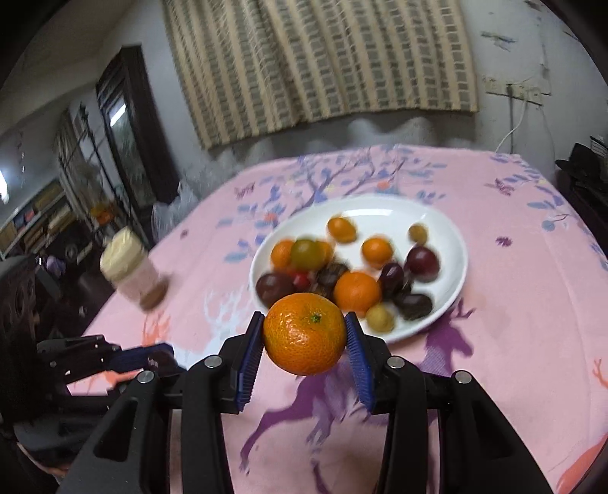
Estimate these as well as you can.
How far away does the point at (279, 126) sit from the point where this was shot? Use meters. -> 0.858m
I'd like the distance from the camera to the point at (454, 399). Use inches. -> 2.2in
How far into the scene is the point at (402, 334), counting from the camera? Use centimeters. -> 16.4cm
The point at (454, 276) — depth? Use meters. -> 0.203m
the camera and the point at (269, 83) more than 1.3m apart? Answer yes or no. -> no
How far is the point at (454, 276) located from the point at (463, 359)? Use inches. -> 3.3in
